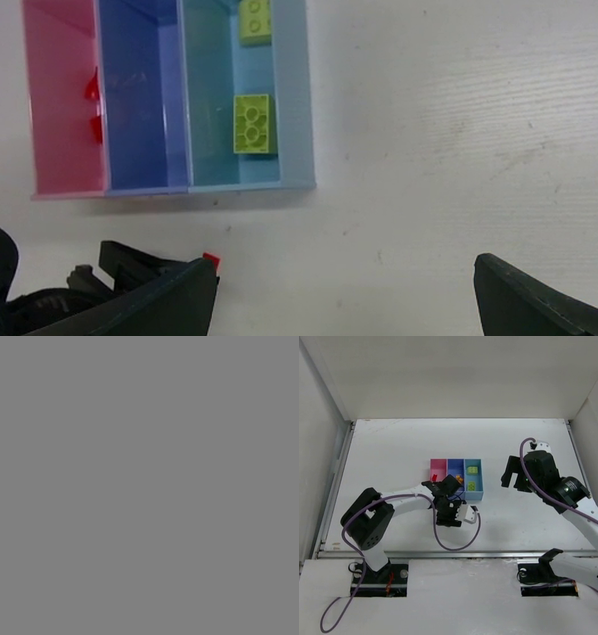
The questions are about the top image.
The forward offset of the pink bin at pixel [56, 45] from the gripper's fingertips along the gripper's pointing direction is 27.9 cm.
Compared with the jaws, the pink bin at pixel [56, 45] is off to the left.
